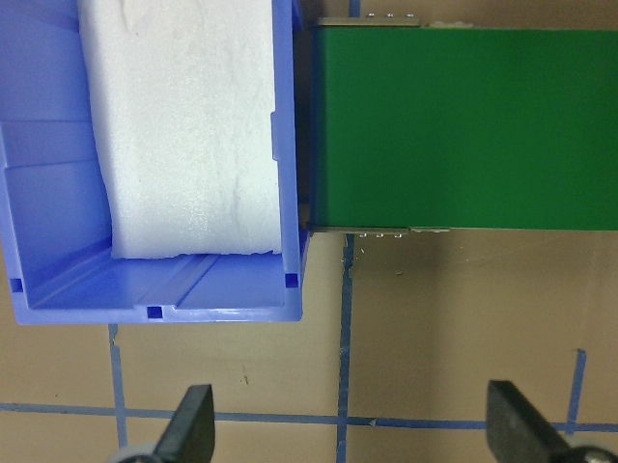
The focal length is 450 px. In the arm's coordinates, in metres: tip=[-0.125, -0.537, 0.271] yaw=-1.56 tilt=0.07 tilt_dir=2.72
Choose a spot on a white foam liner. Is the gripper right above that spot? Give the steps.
White foam liner: pixel (184, 126)
Spot straight below the gripper: (334, 241)
Error right in the picture: about -0.127 m
Error up in the picture: about 0.110 m
Picture right, in the arm's axes = (cos(yaw), sin(yaw)) = (cos(-1.56), sin(-1.56)) = (0.011, -1.000)
Picture up, in the arm's axes = (-sin(yaw), cos(yaw)) = (1.000, 0.011)
Move = error right * picture right + error up * picture up = -0.127 * (0.011, -1.000) + 0.110 * (1.000, 0.011) = (0.109, 0.128) m
New position = tip + move = (-0.125, -0.537) + (0.109, 0.128) = (-0.016, -0.409) m
Distance to move = sqrt(0.109^2 + 0.128^2) = 0.168 m
Lined up (within 0.02 m)? 0.168 >= 0.02, so no
